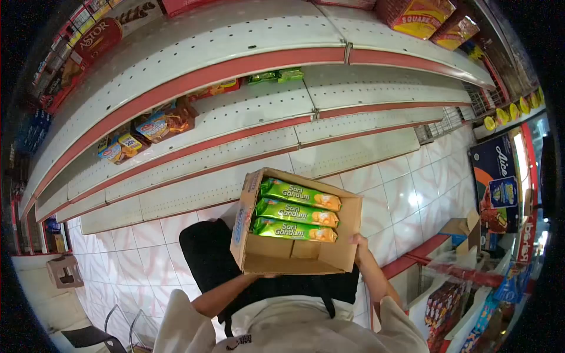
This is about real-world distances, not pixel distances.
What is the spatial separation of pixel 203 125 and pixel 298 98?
0.712 ft

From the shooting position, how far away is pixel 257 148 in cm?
59.8

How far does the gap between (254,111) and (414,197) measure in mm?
1322

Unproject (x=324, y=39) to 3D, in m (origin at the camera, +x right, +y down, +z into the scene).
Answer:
(0.058, -0.173, 0.172)

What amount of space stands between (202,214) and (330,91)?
0.923m

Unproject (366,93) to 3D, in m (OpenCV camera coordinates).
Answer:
(0.222, -0.213, 0.382)

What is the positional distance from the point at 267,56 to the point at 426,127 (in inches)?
60.43

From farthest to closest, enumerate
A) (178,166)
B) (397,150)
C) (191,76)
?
1. (397,150)
2. (178,166)
3. (191,76)

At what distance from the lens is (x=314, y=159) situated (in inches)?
34.61

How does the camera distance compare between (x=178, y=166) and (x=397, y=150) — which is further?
(x=397, y=150)

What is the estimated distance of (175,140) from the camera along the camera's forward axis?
34.8cm

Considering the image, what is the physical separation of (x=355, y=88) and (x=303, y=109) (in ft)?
0.518

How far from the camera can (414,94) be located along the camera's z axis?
38.9 centimetres

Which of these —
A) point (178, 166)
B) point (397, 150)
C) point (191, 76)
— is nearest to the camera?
point (191, 76)

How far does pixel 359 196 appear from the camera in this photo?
0.397 meters

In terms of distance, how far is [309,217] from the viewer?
398 millimetres

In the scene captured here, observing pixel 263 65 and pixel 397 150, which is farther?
pixel 397 150

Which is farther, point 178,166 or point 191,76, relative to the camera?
point 178,166

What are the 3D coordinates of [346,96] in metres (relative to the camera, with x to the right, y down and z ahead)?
(0.163, -0.194, 0.377)

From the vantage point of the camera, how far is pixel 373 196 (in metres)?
1.034

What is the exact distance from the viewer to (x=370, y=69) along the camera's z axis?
0.384 m

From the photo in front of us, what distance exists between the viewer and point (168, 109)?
0.923 feet

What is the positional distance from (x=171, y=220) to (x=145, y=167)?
73.6 cm
